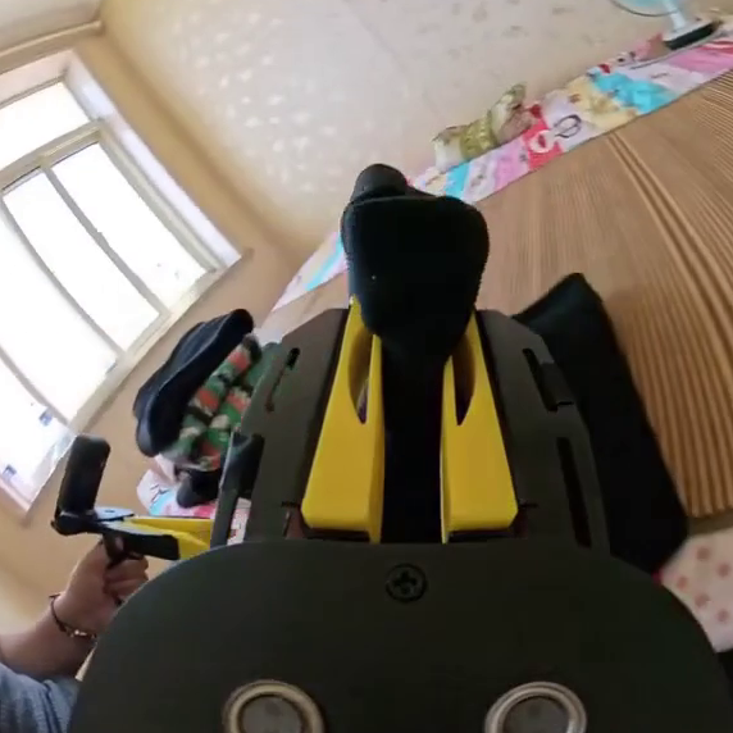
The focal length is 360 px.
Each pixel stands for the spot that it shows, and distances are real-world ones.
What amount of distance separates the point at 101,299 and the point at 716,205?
7.742 ft

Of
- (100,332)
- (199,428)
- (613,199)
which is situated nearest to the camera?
(613,199)

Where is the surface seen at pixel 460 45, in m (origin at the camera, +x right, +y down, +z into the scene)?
(0.359, -1.283, 1.030)

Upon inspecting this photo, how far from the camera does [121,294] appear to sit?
1.76m

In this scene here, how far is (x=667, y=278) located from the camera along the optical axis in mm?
275

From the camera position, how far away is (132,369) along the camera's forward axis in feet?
5.32

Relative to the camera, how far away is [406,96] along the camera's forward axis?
4.237ft

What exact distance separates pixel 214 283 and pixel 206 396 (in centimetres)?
153.3

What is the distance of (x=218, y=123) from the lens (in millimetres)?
1758

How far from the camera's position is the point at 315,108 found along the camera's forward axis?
1.49 metres

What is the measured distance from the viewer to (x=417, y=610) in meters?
0.05

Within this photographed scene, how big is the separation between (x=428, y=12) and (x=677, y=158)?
4.259 feet

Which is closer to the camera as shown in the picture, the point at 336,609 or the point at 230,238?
the point at 336,609

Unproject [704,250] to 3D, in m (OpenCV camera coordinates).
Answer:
(0.345, -0.104, 0.248)

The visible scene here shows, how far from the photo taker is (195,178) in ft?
6.41

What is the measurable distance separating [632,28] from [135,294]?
272.4 centimetres

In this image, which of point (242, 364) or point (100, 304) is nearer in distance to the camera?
point (242, 364)

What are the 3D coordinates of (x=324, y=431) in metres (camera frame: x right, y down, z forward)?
(-0.009, 0.014, 0.078)

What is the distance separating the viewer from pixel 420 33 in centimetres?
104.9

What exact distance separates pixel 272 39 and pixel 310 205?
974 mm

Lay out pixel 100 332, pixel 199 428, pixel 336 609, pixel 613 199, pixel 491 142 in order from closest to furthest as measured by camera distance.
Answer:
pixel 336 609 < pixel 613 199 < pixel 199 428 < pixel 491 142 < pixel 100 332

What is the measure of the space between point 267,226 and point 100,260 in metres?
1.08
